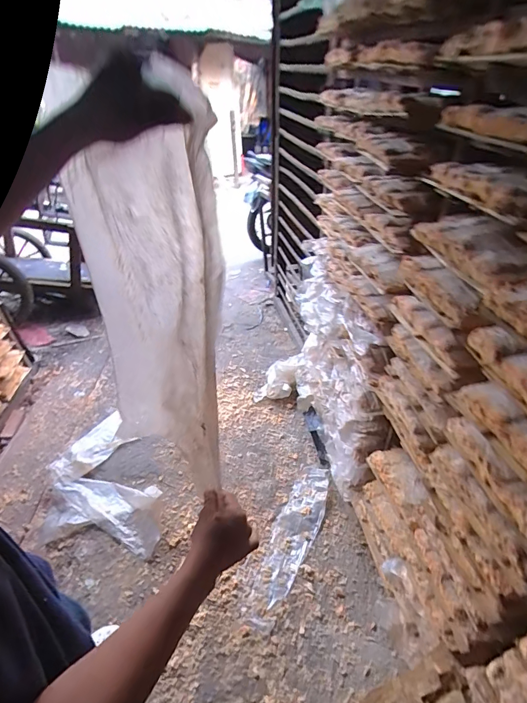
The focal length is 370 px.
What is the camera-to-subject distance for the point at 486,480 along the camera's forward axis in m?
0.544

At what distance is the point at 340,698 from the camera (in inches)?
39.93

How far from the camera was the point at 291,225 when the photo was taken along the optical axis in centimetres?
221.3

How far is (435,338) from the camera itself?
66.3 cm

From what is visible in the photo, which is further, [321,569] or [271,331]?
[271,331]

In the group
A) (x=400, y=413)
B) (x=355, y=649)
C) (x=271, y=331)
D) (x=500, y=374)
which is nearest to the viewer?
(x=500, y=374)

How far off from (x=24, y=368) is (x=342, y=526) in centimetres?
172.2

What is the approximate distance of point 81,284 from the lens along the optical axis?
8.668ft

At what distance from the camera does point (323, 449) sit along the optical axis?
5.082 ft

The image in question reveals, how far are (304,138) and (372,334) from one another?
1.253 metres

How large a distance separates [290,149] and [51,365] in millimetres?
1823

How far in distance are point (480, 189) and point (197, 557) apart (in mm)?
613

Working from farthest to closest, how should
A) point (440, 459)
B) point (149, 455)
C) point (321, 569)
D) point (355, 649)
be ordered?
1. point (149, 455)
2. point (321, 569)
3. point (355, 649)
4. point (440, 459)

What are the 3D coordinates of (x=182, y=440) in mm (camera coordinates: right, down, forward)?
(-158, 174, 722)

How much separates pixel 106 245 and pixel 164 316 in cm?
14.6

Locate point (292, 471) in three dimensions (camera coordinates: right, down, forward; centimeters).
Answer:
(12.4, 51.0, 157.6)

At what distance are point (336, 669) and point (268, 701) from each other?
0.209 meters

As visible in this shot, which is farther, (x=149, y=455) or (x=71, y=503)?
(x=149, y=455)

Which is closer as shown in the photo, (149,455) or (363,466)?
(363,466)

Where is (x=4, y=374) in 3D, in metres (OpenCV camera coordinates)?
(-1.216, 0.108, 1.741)

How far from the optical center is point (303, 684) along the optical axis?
3.420 ft

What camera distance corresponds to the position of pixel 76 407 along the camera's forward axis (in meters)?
1.905

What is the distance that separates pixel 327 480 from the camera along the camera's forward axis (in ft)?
4.965
